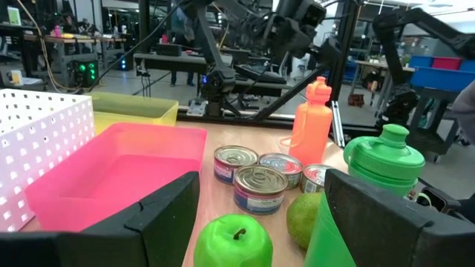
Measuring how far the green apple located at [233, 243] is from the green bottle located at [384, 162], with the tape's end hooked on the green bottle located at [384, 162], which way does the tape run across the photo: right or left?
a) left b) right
a) left
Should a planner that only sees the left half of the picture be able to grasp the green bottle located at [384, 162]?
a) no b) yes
a) no
